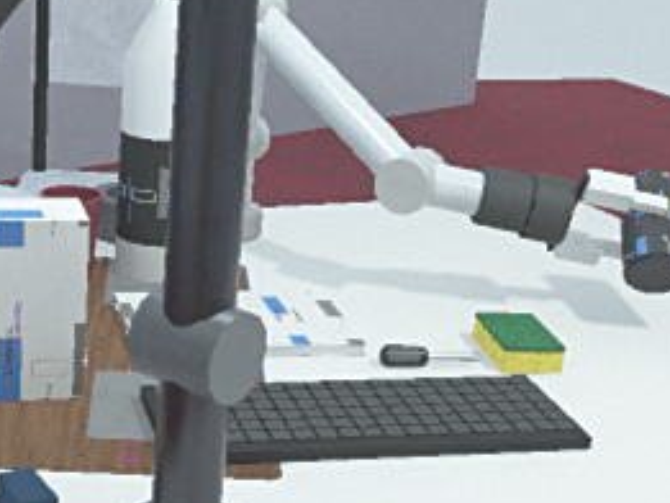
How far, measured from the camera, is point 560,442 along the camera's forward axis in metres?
1.136

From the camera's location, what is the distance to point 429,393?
1185 millimetres

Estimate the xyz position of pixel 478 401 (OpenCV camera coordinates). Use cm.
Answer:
(12.3, 12.9, 118.0)

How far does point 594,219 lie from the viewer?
73.42 inches

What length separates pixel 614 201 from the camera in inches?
55.10

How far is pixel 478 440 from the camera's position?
3.651 ft

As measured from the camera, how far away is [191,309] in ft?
2.707

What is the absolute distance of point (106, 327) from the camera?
1.307m

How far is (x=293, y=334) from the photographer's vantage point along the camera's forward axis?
130.5 cm

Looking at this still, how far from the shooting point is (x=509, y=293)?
1.526 m
